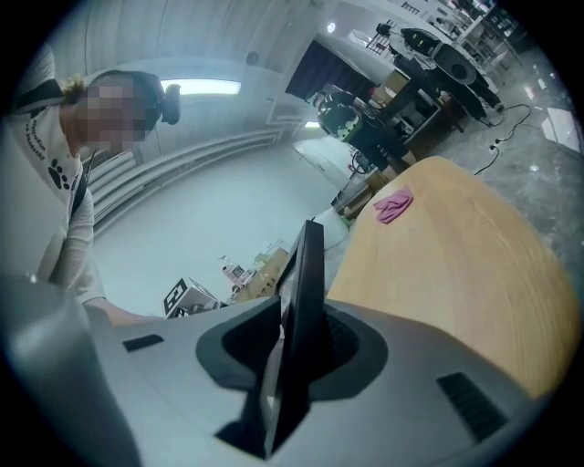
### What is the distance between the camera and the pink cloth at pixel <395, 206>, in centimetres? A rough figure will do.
41 centimetres.

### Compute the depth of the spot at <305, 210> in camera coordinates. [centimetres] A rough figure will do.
Looks like 255 centimetres.

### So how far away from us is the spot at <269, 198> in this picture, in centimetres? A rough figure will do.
I'd say 231 centimetres.

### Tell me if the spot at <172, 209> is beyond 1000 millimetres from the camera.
yes

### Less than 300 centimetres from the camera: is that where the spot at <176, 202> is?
yes

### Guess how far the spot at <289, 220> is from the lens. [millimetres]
2270 millimetres from the camera.

